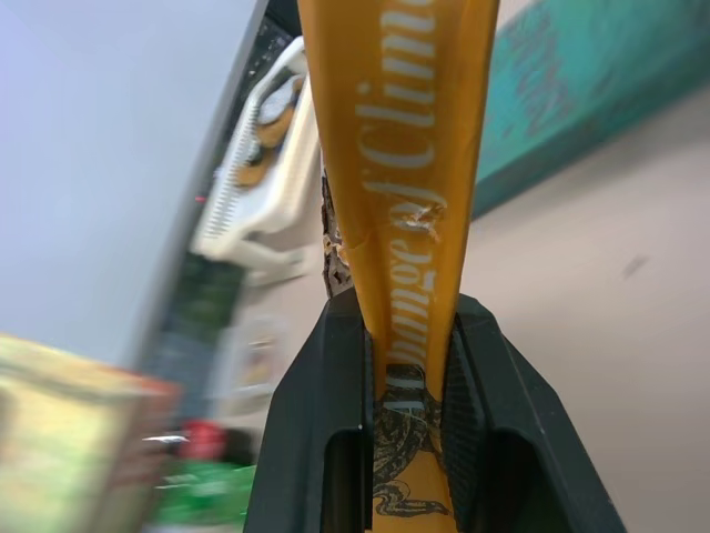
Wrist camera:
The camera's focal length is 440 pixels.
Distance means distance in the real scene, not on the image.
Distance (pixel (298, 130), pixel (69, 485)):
0.47 m.
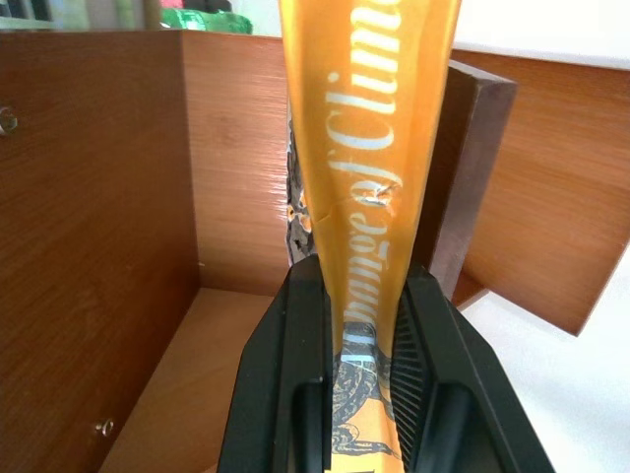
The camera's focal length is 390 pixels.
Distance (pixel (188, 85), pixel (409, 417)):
0.23 m.
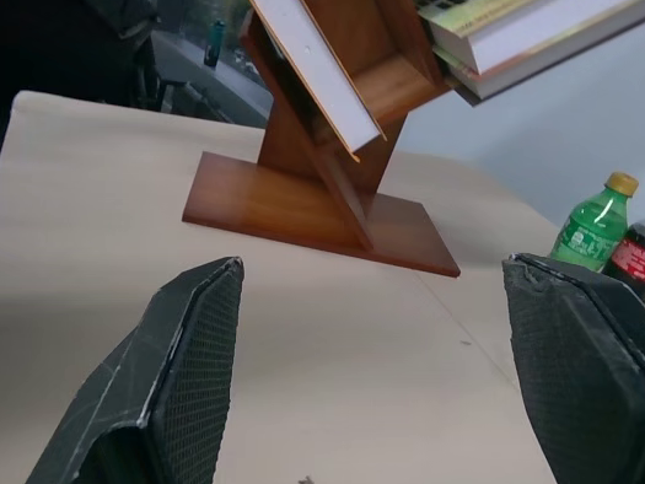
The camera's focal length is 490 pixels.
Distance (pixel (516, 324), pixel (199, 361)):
0.06 m.
